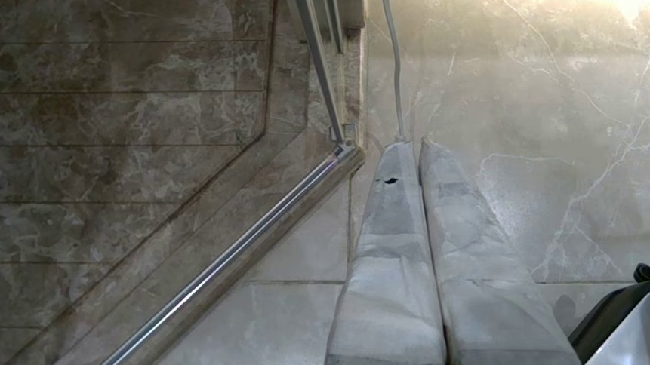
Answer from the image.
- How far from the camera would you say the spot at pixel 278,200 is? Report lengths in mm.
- I'd say 568 mm.
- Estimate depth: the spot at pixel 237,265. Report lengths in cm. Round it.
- I'd say 55 cm.
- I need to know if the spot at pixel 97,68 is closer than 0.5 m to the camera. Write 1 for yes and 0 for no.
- 0
